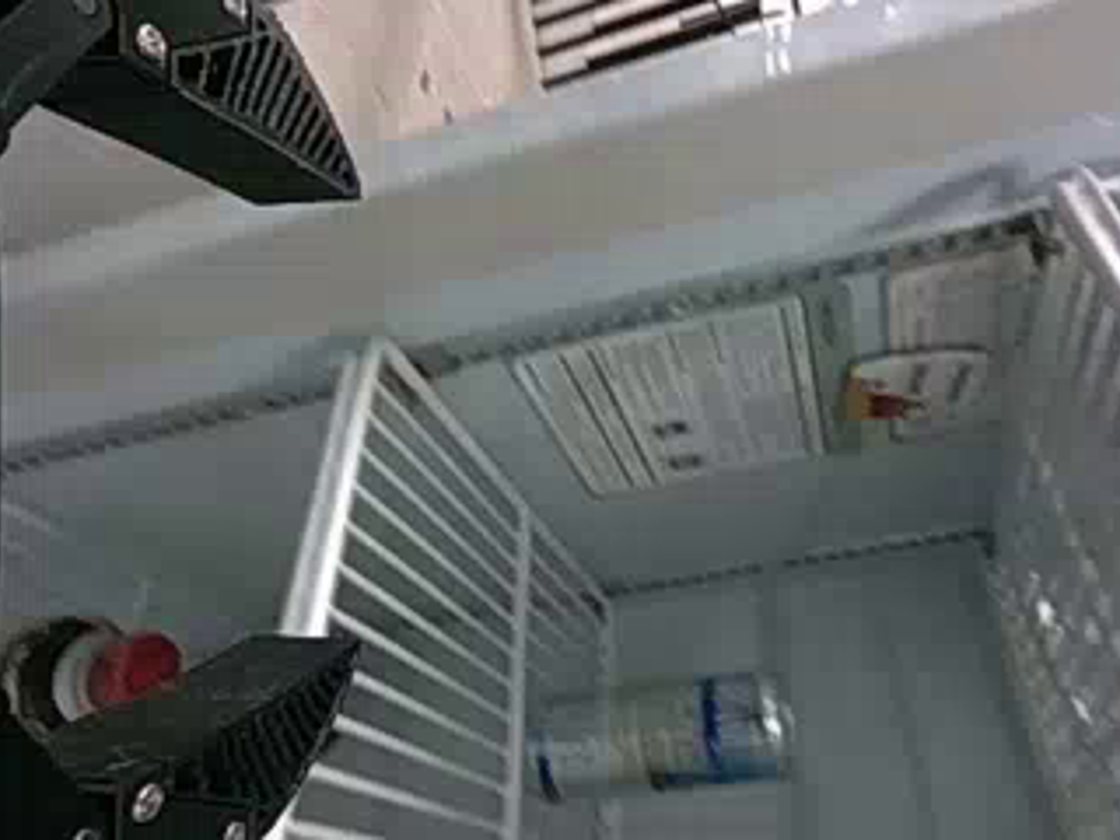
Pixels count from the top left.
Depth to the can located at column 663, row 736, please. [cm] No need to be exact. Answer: 36 centimetres
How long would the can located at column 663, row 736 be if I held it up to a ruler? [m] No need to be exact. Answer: 0.13 metres
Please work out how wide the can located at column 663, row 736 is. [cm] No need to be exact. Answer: 5 centimetres
